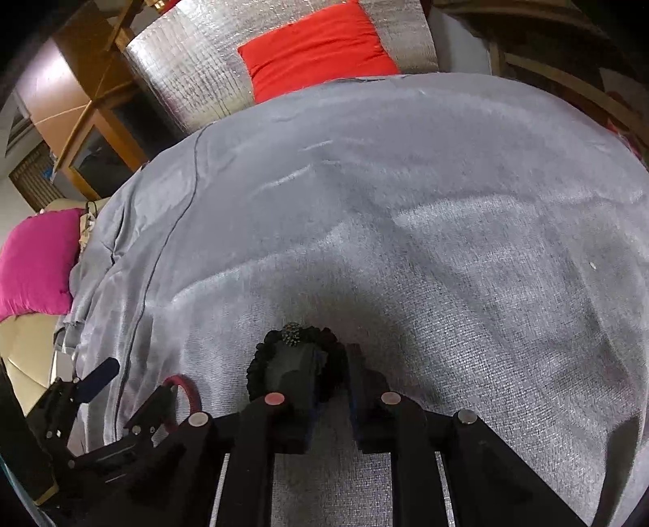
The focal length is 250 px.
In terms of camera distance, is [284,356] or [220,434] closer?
[220,434]

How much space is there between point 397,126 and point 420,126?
1.13 inches

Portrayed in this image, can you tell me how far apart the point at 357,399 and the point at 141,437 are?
142mm

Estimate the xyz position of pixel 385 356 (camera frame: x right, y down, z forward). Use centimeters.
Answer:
(2.8, 3.4, 11.5)

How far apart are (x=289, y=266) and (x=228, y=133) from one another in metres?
0.44

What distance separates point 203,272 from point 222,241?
0.04 metres

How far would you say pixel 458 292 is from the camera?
116 millimetres

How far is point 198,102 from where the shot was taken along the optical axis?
2.158ft

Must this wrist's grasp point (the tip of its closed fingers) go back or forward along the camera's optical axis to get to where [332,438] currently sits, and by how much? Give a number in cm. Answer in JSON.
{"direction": "back", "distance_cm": 2.4}

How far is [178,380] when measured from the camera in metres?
0.16

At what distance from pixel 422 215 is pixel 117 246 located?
0.65 m

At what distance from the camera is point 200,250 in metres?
0.25

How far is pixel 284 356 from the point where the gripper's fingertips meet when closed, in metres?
0.03

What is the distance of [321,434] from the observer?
109mm

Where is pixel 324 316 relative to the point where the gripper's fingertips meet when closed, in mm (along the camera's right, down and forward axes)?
(-3, -19, 13)

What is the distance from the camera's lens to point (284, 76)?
490mm

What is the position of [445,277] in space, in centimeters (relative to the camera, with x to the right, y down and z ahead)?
(6.3, -0.4, 12.4)

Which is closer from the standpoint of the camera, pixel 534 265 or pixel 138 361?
pixel 534 265

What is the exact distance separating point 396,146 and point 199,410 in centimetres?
28.6

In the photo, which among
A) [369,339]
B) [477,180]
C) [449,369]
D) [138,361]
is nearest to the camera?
[449,369]

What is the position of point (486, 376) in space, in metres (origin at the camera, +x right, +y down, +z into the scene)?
(0.070, 0.041, 0.090)

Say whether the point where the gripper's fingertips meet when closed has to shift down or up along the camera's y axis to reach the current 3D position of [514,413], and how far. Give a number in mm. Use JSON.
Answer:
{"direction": "down", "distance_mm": 20}

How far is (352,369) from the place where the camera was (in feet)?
0.32

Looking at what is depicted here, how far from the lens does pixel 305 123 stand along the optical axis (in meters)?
0.36

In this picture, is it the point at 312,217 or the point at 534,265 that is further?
the point at 312,217

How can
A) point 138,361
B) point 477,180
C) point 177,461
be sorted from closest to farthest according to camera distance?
point 177,461 → point 477,180 → point 138,361

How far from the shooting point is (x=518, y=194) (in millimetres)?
136
